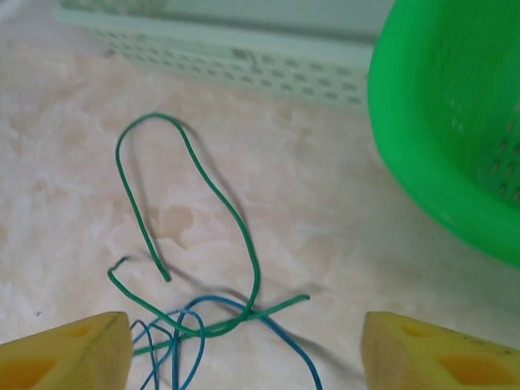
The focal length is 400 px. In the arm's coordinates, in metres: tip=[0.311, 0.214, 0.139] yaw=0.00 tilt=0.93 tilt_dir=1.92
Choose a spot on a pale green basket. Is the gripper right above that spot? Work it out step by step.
Pale green basket: at (266, 14)
Spot straight below the gripper: (352, 340)
Gap right in the image ≈ -0.038 m
Gap up in the image ≈ 0.233 m
Image right, in the arm's axes = (cos(yaw), sin(yaw)) = (cos(0.00), sin(0.00)) = (1.000, 0.000)
Image up, in the arm's axes = (-sin(yaw), cos(yaw)) = (0.000, 1.000)
Move = gap right × image right + gap up × image up = -0.038 × (1.000, 0.000) + 0.233 × (0.000, 1.000) = (-0.038, 0.233) m
Goal = tip + move = (0.311, 0.214) + (-0.038, 0.233) = (0.273, 0.447) m
Length of the move = √((-0.038)² + 0.233²) = 0.236 m
Lined up (within 0.02 m)? 0.236 ≥ 0.02, so no
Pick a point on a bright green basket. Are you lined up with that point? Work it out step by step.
Bright green basket: at (467, 82)
Spot straight below the gripper: (352, 340)
Gap right in the image ≈ 0.074 m
Gap up in the image ≈ 0.113 m
Image right, in the arm's axes = (cos(yaw), sin(yaw)) = (cos(0.00), sin(0.00)) = (1.000, 0.000)
Image up, in the arm's axes = (-sin(yaw), cos(yaw)) = (0.000, 1.000)
Move = gap right × image right + gap up × image up = 0.074 × (1.000, 0.000) + 0.113 × (0.000, 1.000) = (0.074, 0.113) m
Goal = tip + move = (0.311, 0.214) + (0.074, 0.113) = (0.385, 0.327) m
Length of the move = √(0.074² + 0.113²) = 0.135 m
Lined up (within 0.02 m)? 0.135 ≥ 0.02, so no
